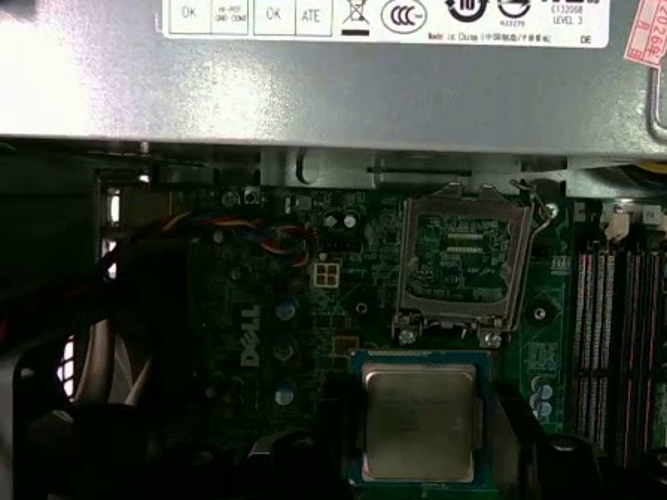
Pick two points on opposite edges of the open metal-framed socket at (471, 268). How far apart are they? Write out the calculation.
True span ≈ 4.9 cm
Endpoints: (400, 260), (523, 274)
Span in pixels = √((523 − 400)² + (274 − 260)²) = 124 px
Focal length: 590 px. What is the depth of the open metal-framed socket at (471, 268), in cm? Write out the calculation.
Distance = focal length × true span ÷ span in pixels = 590 × 4.9 ÷ 124 = 23.3 cm
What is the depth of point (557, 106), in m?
0.103
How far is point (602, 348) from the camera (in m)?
0.246
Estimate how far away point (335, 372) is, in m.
0.248
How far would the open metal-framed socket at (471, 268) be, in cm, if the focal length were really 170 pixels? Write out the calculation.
Distance = focal length × true span ÷ span in pixels = 170 × 4.9 ÷ 124 = 6.7 cm
